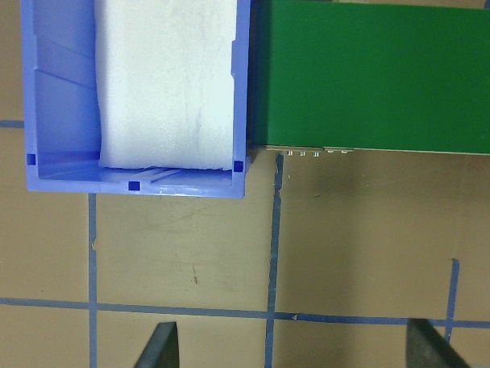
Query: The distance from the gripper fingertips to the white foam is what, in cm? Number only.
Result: 34.9
